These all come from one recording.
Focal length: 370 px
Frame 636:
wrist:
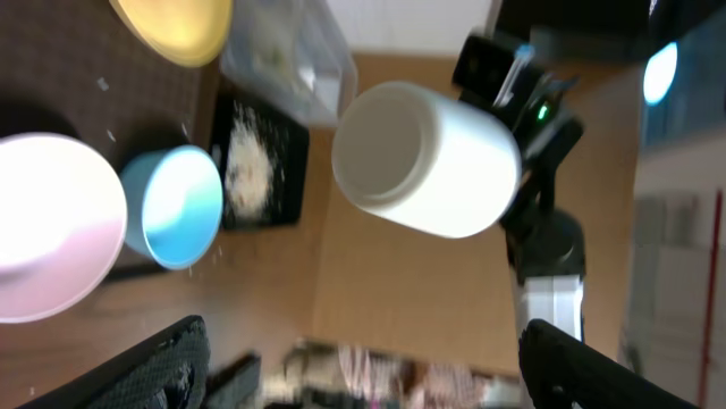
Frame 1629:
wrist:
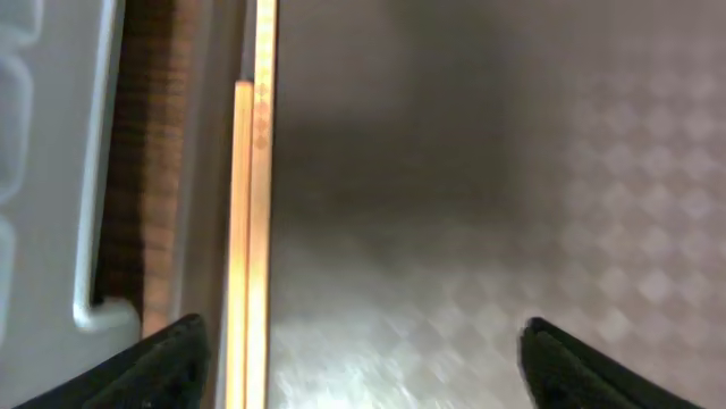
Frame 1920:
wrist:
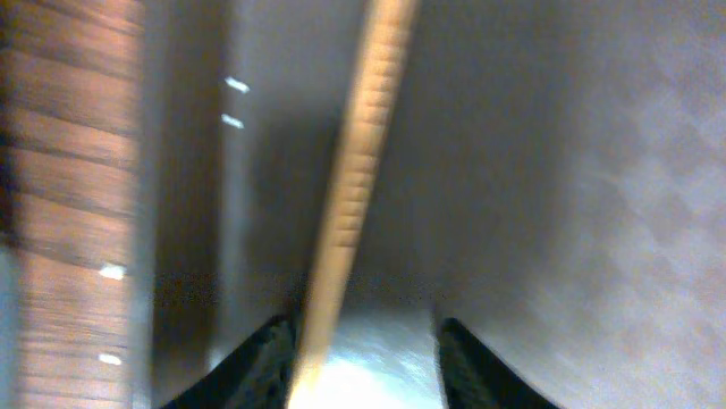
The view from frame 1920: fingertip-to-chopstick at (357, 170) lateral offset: 0.1 cm to the left.
